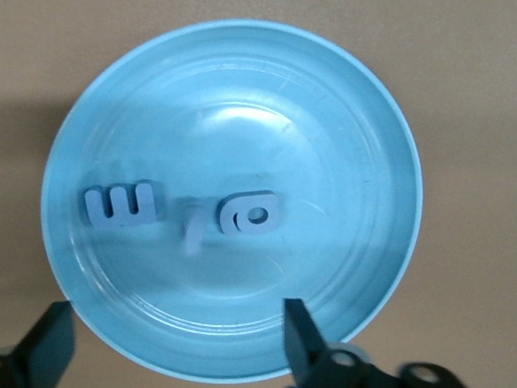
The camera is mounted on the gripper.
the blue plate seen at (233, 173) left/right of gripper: right
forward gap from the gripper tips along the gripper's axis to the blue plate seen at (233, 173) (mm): 58
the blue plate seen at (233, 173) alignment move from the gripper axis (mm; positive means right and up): [28, 52]
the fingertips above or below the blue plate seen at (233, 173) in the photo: below
